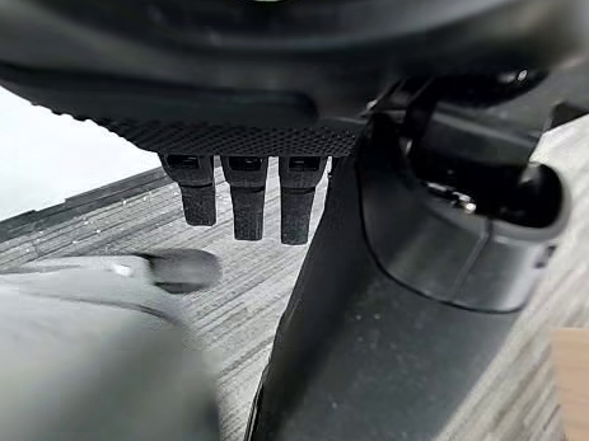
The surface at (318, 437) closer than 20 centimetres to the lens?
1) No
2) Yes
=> 2
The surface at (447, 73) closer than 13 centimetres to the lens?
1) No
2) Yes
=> 2
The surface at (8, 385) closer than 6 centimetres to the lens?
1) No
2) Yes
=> 1
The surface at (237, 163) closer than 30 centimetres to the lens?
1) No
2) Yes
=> 2
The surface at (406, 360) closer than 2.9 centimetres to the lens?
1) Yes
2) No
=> 2
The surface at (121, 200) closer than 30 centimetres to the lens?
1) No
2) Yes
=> 1
